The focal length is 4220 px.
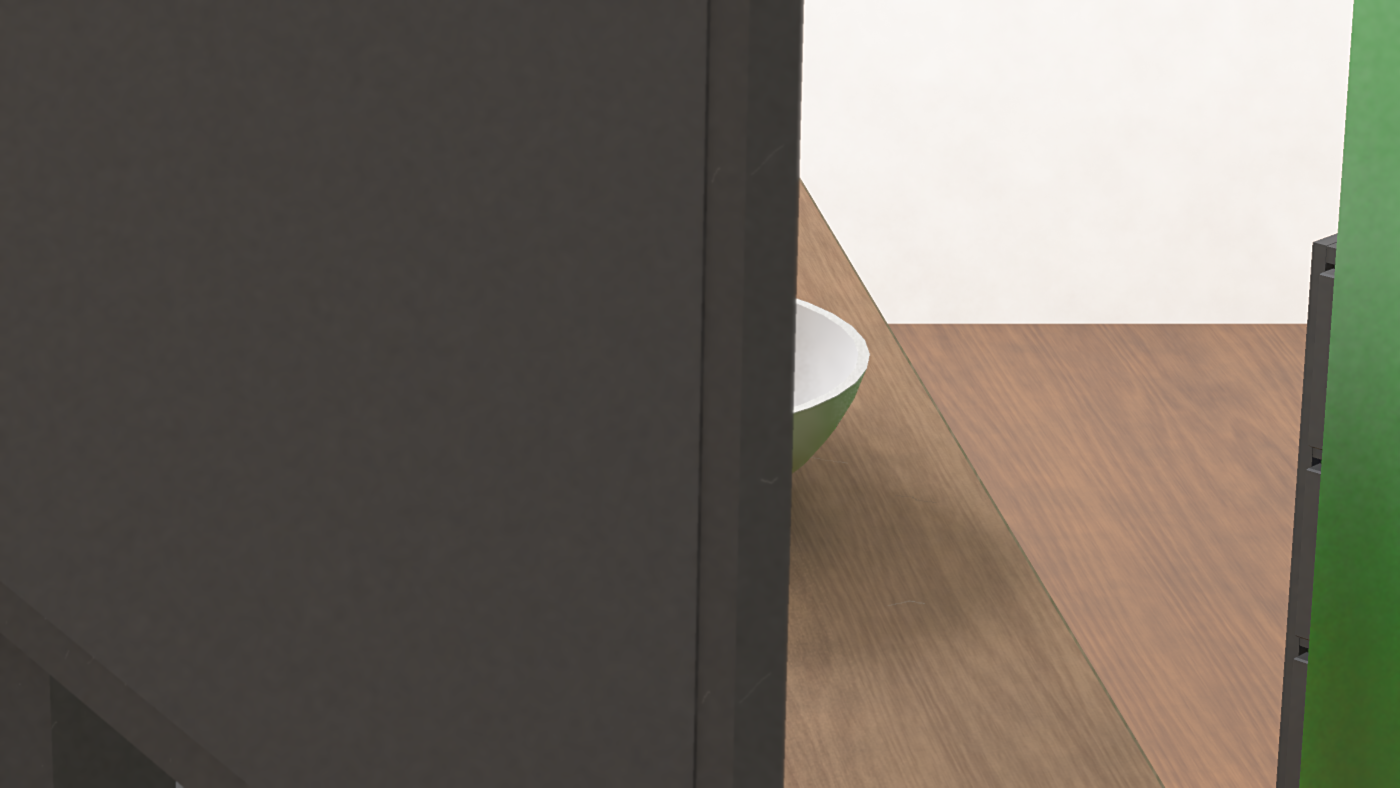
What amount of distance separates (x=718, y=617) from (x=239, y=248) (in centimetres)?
14.1

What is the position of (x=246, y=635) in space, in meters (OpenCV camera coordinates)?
(-0.073, 0.039, 0.677)

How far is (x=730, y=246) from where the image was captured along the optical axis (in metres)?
0.53

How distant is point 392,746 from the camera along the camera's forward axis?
2.088 ft

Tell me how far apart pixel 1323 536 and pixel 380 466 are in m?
1.01

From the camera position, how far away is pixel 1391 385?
4.923 ft

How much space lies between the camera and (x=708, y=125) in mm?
530

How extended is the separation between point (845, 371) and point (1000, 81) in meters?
2.63

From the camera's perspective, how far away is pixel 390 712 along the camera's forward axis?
2.084 ft

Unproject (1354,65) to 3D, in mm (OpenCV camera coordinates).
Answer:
(238, -119, 1533)

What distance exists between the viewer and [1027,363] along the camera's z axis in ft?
12.15

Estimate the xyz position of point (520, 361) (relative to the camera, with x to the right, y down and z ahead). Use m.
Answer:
(-0.025, -0.004, 0.582)

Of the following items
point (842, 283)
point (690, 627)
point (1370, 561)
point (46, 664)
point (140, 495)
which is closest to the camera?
point (690, 627)

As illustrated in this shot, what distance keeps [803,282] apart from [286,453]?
26.63 inches

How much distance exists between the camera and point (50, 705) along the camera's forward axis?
785mm

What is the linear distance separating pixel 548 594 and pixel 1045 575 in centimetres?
265.3

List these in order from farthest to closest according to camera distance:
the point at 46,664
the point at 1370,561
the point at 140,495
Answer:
1. the point at 1370,561
2. the point at 46,664
3. the point at 140,495

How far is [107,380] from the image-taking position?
0.71m

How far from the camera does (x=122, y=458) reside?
71.0 cm

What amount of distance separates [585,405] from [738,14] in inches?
2.80

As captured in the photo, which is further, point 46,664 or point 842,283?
point 842,283

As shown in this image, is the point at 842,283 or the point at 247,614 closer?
the point at 247,614
